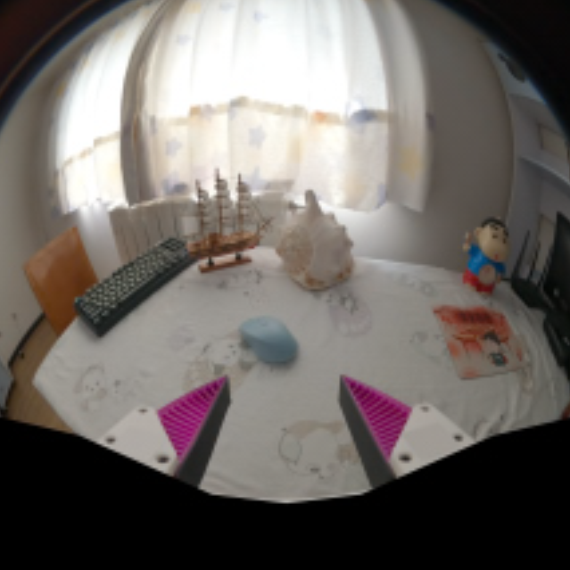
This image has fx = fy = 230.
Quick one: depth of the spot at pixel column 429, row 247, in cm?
The depth is 77.2 cm.

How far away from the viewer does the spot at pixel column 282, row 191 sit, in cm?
I'd say 75.9 cm.

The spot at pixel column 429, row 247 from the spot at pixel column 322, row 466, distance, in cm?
Looks like 84.5 cm.

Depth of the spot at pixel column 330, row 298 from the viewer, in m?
It's about 0.467 m away.

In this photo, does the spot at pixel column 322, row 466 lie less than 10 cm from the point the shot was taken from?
Nope

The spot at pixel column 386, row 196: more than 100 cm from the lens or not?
Nope

